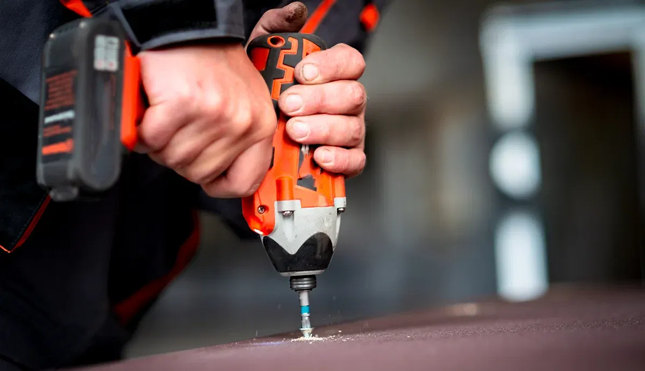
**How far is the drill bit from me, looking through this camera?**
Roughly 59.7 centimetres.

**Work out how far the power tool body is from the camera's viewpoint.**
Close to 46.4 centimetres.

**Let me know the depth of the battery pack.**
It's 44.8 centimetres away.

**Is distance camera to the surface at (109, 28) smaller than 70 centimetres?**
yes

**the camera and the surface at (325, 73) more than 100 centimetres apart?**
no

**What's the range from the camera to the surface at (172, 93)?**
Somewhere near 47.6 centimetres.

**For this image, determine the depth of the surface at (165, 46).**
The depth is 48.6 centimetres.

